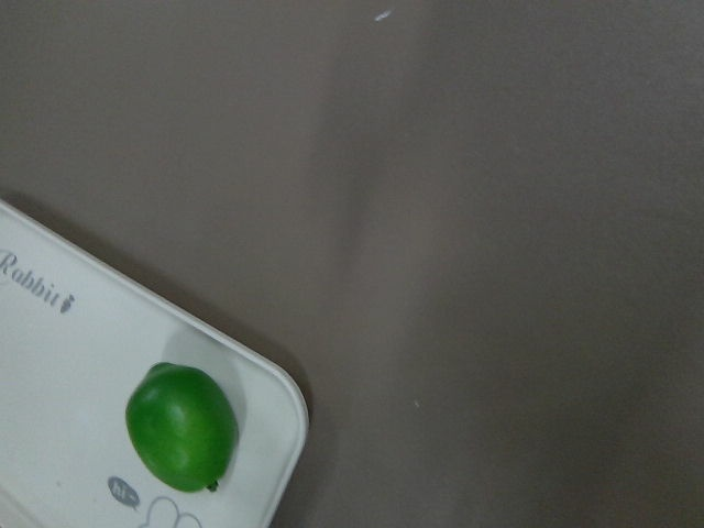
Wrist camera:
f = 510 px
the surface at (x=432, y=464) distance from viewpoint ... 260 mm
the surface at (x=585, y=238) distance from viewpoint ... 226 mm
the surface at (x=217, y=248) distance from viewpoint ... 298 mm
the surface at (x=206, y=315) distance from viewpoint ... 305 mm
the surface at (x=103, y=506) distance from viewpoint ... 343 mm
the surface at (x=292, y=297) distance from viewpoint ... 283 mm
